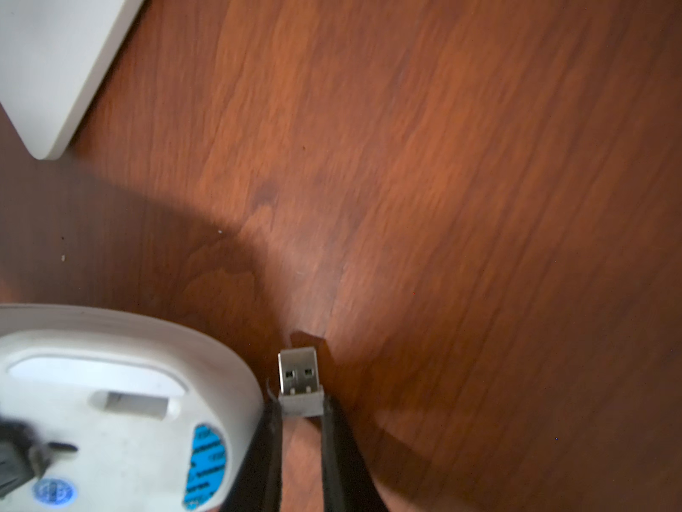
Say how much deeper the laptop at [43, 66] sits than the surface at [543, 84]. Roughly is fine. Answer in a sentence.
The gap is 4 cm.
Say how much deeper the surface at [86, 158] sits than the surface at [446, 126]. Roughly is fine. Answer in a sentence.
The gap is 4 cm.
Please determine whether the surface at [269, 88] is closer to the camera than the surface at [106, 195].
Yes.
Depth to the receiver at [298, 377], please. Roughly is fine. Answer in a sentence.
The receiver at [298, 377] sits about 9 cm away.
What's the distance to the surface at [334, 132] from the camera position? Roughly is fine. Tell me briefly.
About 8 cm.
